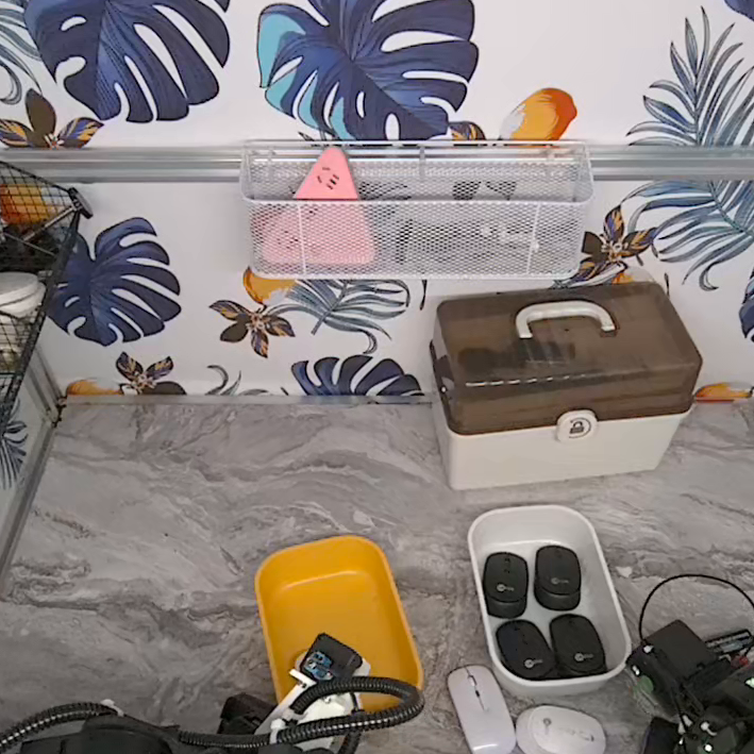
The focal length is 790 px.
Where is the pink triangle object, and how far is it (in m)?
(319, 223), 0.891 m
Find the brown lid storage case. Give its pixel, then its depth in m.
(563, 382), 0.958 m
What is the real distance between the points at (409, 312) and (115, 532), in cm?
51.6
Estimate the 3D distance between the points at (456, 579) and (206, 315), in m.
0.53
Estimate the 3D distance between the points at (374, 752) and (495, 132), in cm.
73.4
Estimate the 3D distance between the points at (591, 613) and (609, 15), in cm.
67.3
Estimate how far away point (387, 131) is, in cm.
94.1
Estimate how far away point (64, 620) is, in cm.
99.0
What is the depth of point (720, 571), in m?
1.04
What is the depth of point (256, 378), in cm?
124.8
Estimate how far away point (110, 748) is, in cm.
42.1
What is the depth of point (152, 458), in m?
1.16
